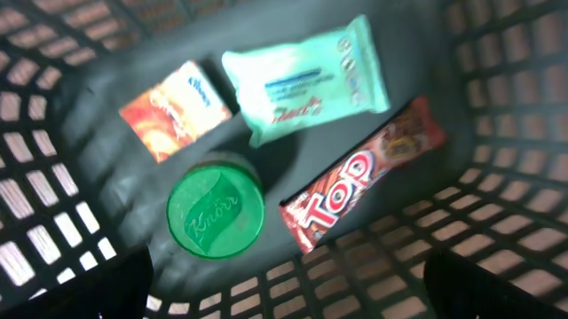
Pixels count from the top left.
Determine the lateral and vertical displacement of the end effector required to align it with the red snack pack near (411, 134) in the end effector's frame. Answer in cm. Move the gripper 11.9 cm right and 2.6 cm down.
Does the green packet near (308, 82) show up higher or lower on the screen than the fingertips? The green packet near (308, 82) is higher in the image.
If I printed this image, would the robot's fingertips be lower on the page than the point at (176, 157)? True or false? True.
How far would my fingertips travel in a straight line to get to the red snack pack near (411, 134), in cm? 22.2 cm, roughly.
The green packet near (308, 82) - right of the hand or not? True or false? true
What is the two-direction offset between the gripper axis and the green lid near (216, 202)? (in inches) The sideways and vertical offset from the gripper's axis to the green lid near (216, 202) is 1.8 in left and 1.5 in down.
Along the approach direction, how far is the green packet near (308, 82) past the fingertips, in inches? 7.2 in.
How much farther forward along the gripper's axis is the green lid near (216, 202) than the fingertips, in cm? Still 8.8 cm.
